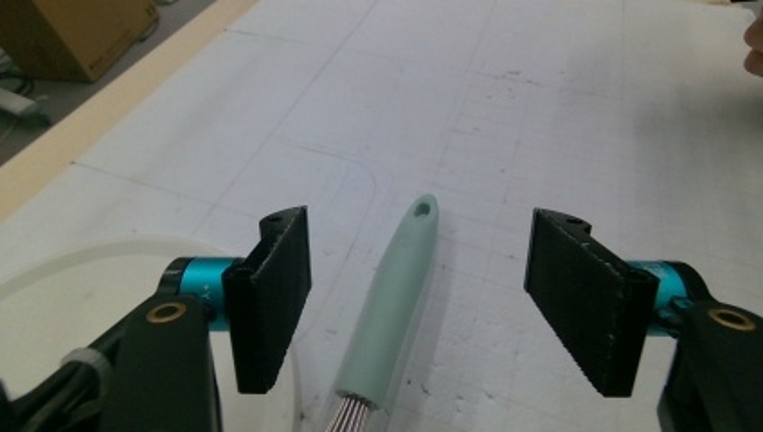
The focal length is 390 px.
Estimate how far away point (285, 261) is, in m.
0.087
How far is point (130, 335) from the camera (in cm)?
6.1
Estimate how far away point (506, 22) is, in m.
0.404
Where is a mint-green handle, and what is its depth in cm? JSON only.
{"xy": [366, 371], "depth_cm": 16.4}
